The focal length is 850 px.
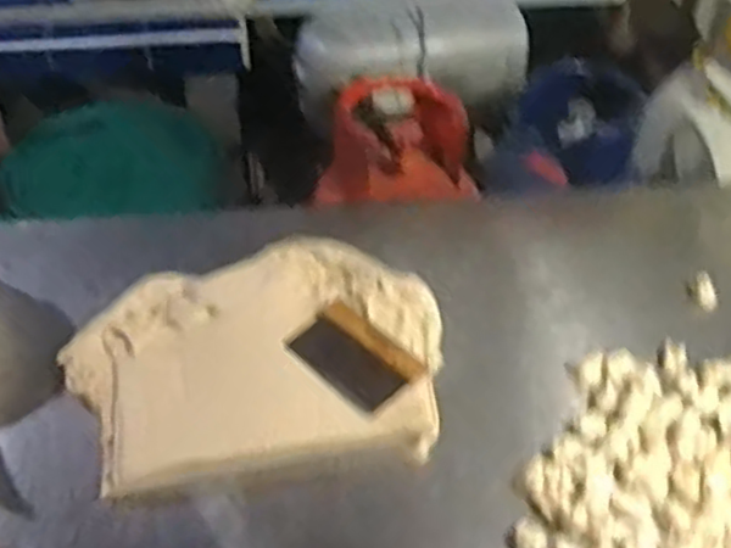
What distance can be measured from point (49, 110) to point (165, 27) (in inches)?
13.56

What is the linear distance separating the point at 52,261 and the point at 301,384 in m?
0.43

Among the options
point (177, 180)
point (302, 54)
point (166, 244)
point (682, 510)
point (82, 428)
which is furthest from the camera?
point (177, 180)

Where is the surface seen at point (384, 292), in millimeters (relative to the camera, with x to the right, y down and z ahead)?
(23, 23, 1046)

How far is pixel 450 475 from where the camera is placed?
918mm

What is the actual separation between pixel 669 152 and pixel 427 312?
0.75 m

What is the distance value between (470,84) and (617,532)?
3.752 feet

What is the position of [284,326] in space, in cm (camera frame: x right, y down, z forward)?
(-9.6, 6.3, 102.1)

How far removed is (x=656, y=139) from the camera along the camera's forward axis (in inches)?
62.35

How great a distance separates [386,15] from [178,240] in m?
0.67

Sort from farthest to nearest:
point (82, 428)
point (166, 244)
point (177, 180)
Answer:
point (177, 180)
point (166, 244)
point (82, 428)

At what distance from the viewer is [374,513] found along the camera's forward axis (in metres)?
0.89

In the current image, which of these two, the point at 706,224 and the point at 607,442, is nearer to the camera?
the point at 607,442

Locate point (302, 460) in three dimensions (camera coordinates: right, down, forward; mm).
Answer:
(-68, 202, 920)

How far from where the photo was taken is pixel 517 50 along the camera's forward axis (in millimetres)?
1724

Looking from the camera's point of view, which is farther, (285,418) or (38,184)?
(38,184)

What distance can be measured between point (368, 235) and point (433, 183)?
23.3 cm

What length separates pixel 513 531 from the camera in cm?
86.7

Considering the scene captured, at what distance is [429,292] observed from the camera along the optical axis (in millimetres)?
1060

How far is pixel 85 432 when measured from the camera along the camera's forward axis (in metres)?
0.96

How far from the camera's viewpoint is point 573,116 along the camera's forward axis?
57.95 inches

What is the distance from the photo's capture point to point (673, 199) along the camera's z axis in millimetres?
1341

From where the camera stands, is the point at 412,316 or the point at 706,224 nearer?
the point at 412,316
